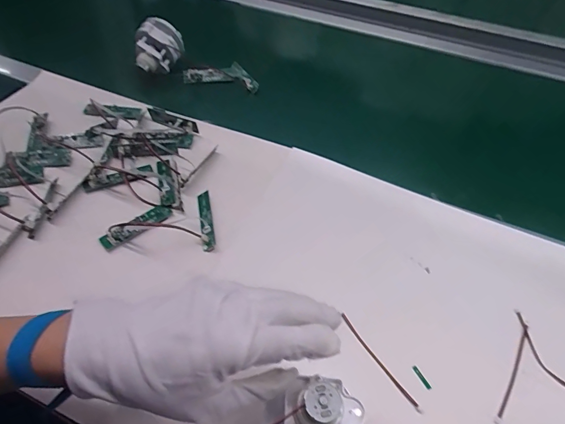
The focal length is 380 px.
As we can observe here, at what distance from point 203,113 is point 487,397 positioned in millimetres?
611

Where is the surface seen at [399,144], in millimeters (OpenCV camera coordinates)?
(533, -304, 1765)

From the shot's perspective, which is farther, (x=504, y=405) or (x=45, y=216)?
(x=45, y=216)

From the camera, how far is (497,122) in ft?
4.523

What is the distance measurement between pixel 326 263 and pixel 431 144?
58.25 inches

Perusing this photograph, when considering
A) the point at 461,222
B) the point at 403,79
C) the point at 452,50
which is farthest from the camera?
the point at 403,79

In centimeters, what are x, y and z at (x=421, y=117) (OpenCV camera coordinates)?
(58.8, -40.0, 165.0)

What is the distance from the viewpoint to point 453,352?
0.353 meters

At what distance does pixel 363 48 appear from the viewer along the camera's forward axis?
139.7cm

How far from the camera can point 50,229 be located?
413 millimetres

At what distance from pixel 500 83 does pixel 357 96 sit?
1.764ft

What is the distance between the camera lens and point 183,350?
202 mm

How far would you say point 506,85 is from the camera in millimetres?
1276

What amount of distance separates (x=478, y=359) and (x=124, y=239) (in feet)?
1.225

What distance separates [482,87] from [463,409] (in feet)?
4.275

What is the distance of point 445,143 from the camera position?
1672mm

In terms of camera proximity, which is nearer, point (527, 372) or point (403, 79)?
point (527, 372)

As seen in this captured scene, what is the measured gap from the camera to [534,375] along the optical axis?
0.341 metres

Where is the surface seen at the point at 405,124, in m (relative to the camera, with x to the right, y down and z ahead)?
(0.543, -0.382, 1.709)

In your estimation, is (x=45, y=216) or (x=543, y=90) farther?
(x=543, y=90)

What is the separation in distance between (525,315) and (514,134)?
1191mm

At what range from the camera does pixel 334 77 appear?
1.572m

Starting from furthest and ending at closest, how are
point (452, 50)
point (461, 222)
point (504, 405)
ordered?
point (452, 50) → point (461, 222) → point (504, 405)
